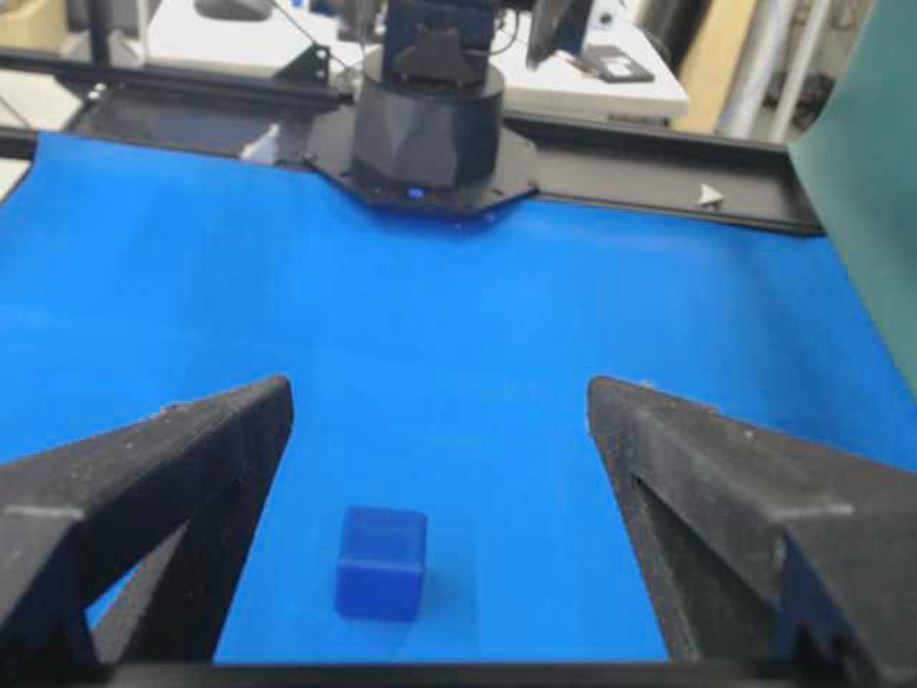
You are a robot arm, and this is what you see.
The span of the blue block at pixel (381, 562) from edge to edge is 3.9 cm.
